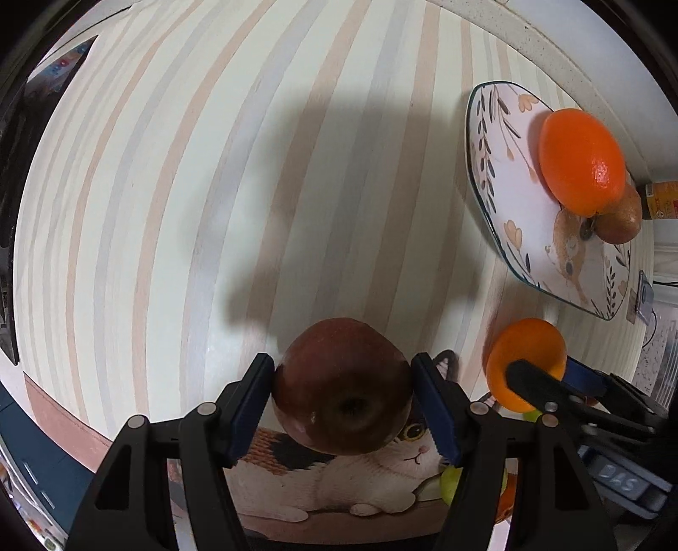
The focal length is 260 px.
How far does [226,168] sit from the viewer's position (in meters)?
0.125

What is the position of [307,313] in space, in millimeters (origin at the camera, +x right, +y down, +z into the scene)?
(-18, 14, 140)

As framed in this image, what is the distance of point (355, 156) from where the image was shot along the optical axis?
0.442ft

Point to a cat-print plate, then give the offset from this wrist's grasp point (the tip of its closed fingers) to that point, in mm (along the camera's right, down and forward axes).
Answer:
[360,488], offset (16, 121, 27)

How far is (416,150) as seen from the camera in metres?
0.139

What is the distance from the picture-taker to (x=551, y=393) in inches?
3.42

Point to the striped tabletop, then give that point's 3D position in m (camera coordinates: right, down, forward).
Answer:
(212, 191), at (-0.072, -0.054, 0.126)

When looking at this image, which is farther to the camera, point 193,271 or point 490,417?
point 193,271

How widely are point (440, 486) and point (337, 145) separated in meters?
0.270

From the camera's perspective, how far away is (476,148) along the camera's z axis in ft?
0.401

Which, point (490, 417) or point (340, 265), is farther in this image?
point (340, 265)

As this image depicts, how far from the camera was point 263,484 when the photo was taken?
147 mm

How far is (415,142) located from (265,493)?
10.66 inches

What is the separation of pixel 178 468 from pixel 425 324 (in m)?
0.214

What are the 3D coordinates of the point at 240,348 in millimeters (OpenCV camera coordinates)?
(-56, 34, 137)

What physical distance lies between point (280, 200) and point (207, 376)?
0.365 ft

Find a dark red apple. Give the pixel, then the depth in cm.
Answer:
[343, 390], 8.7 cm

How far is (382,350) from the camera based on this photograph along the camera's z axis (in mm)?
99

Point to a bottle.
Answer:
(661, 199)

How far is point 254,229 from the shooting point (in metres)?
0.132

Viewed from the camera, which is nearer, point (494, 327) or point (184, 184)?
point (184, 184)
